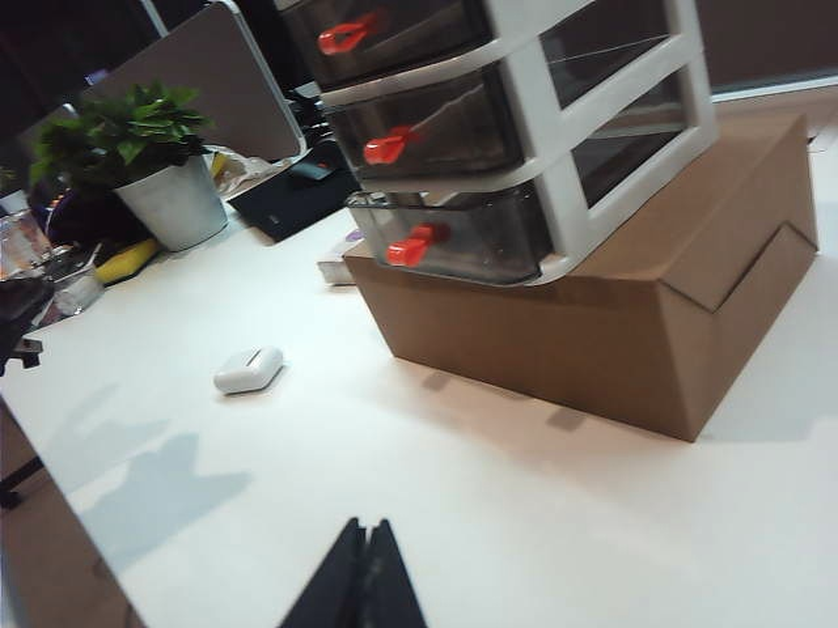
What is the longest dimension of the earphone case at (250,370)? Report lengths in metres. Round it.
~0.06 m

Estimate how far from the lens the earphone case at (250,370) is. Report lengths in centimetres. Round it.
~49 cm

